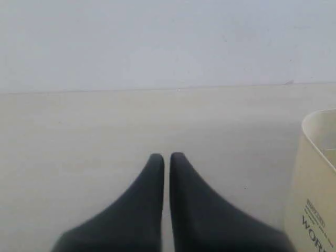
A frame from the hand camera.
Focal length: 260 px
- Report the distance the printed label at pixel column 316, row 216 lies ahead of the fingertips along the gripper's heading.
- I'd say 8.6 centimeters.
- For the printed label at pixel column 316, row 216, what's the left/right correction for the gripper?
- For the printed label at pixel column 316, row 216: 13.2 centimeters right.
